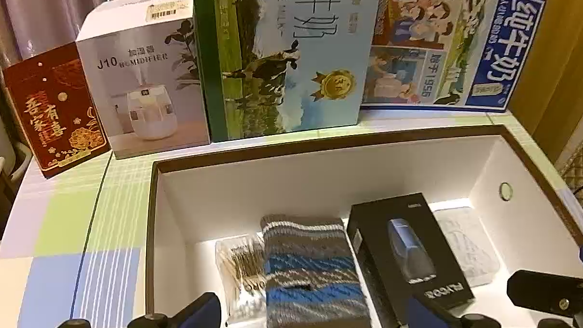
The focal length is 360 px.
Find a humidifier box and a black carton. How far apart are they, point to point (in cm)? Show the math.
Humidifier box: at (135, 43), depth ≈ 31.4 cm
Black carton: at (402, 252), depth ≈ 31.5 cm
Difference across the image ≈ 34.2 cm
Depth difference = 31.5 - 31.4 = 0.1 cm
Total distance = √(difference across the image² + depth difference²) = √(34.2² + 0.1²) = 34.2 cm
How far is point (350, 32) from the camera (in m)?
0.376
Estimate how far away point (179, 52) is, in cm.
34.1
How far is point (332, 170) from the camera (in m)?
0.321
